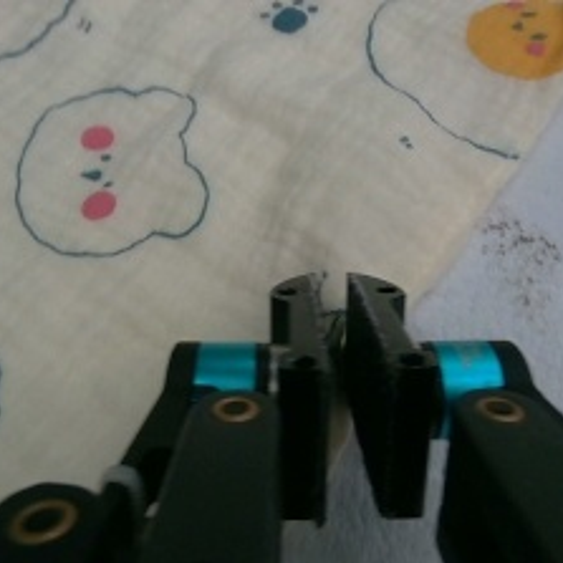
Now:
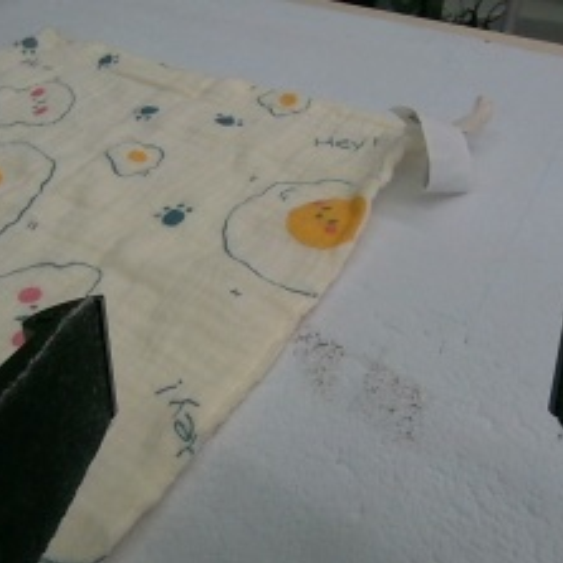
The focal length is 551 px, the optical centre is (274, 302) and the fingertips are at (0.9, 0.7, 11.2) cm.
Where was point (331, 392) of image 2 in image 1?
[544, 319]
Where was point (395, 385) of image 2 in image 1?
out of view
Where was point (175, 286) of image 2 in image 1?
[311, 126]
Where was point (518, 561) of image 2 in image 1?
out of view
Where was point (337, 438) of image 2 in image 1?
[555, 394]
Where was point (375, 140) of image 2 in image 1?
out of view
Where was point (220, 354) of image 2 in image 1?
[385, 239]
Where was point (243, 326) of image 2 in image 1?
[418, 198]
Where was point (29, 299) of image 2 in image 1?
[96, 144]
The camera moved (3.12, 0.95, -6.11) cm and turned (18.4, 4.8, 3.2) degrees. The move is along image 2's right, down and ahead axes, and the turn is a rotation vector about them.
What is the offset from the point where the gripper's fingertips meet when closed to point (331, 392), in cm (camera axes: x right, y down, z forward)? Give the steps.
Same point in image 1: (544, 319)
Lens distortion: small
Corrected for the turn = (544, 319) rotated by (-18.4, -4.8, -3.2) degrees = (508, 485)
Disparity in x = 508 - 331 = 177 px
Pixels from centre = 508 - 274 = 234 px
Depth = (focal length × move right - pixels from centre × move ahead) / disparity = (551 × 3.12 - 234 × (-6.11)) / 177 = (1719.12 - (-1429.74)) / 177 = 3148.86 / 177 = 17.8 cm
Right of the camera = (x - centre x) × depth / focal length = (331 - 274) × 17.8 / 551 = 1.8 cm
Down from the camera = (y - centre y) × depth / focal length = (392 - 302) × 17.8 / 551 = 2.9 cm
Offset = (right, down, depth) - fingertips = (1.8, 2.9, 17.8) - (0.9, 0.7, 11.2) = (0.9, 2.2, 6.6) cm
If I closed now, would that point be between the fingertips? no
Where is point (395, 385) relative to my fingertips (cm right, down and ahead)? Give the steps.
Same point in image 1: out of view, so can't triangulate
Depth ≈ 17.7 cm
Right of the camera = (x - centre x) × depth / focal length = (395 - 274) × 17.7 / 551 = 3.9 cm
Down from the camera = (y - centre y) × depth / focal length = (385 - 302) × 17.7 / 551 = 2.7 cm
Offset = (right, down, depth) - fingertips = (3.9, 2.7, 17.7) - (0.9, 0.7, 11.2) = (3.0, 2.0, 6.5) cm
If I closed now, would that point be between the fingertips? no
